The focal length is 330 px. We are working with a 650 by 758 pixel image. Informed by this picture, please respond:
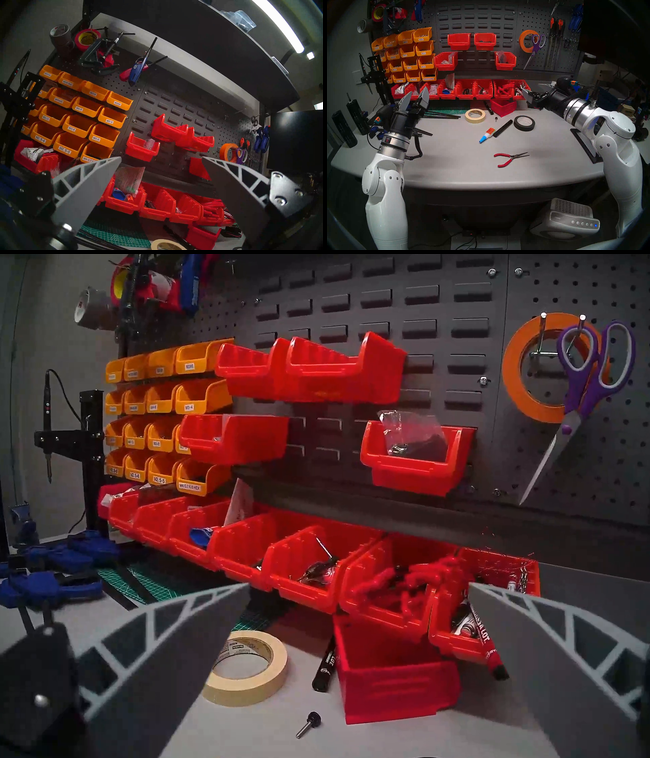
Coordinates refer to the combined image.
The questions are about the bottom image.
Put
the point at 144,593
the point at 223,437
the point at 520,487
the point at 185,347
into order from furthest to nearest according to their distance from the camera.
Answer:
the point at 185,347, the point at 144,593, the point at 223,437, the point at 520,487

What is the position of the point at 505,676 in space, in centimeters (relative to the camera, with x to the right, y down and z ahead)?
(15.2, 14.6, 25.2)

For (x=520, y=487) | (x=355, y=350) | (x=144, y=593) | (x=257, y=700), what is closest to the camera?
(x=257, y=700)

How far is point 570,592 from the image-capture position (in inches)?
14.65

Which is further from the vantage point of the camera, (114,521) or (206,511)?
(114,521)

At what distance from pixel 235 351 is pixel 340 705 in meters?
0.487

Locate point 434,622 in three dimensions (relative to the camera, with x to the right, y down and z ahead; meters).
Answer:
(0.109, 0.119, 0.320)

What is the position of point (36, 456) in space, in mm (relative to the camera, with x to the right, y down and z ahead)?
(-1610, -268, 1675)

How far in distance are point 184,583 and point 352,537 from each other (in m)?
0.353

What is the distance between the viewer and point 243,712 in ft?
1.154

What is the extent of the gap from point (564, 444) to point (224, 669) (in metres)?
0.482

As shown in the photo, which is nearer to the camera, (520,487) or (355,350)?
(520,487)

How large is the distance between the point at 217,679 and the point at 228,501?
0.339 metres

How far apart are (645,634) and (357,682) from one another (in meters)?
0.374

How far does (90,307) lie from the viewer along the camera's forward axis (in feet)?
2.172

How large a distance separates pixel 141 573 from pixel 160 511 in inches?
6.17

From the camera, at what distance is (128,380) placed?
72.1 centimetres

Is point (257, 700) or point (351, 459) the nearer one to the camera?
point (257, 700)

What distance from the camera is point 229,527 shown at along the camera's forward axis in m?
0.499

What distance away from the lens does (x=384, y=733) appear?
12.83 inches

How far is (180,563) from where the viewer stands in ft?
2.391

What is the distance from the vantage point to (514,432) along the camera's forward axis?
1.343 feet

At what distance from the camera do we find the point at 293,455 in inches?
23.82
